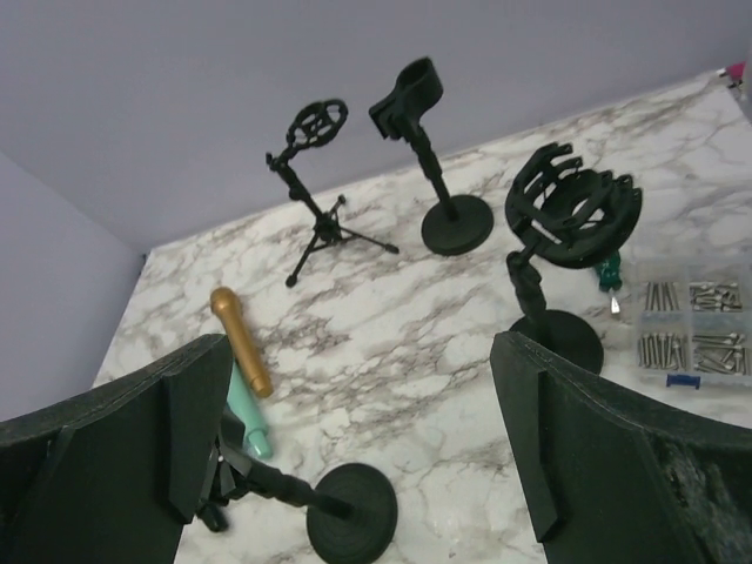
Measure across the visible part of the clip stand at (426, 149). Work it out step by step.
True span: about 24.8 cm
Endpoints: (397, 80), (470, 250)
Span in the image = sqrt((470 - 397)^2 + (250 - 80)^2) = 185 px
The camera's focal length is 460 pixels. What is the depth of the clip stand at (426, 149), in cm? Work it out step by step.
Depth = focal length * true span / span in the image = 460 * 24.8 / 185 = 61.7 cm
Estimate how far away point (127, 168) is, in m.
0.869
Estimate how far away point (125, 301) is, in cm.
101.5
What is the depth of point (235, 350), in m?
0.699
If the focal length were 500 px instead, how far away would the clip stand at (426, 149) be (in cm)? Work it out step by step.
Depth = focal length * true span / span in the image = 500 * 24.8 / 185 = 67.0 cm
